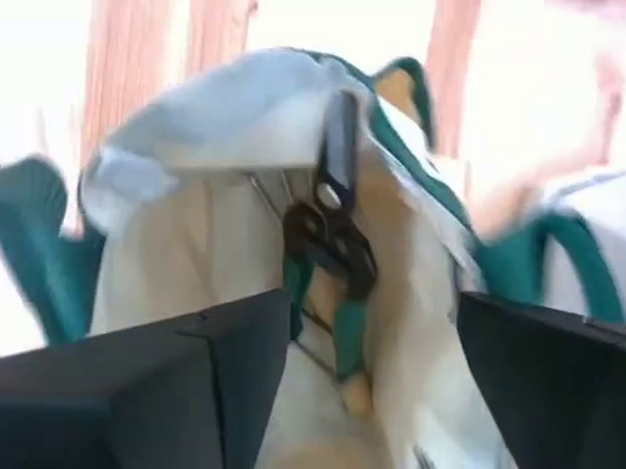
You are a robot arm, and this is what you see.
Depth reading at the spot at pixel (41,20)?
roughly 0.216 m

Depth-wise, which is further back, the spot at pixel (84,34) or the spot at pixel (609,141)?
the spot at pixel (609,141)

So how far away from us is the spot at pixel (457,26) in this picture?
roughly 0.236 m

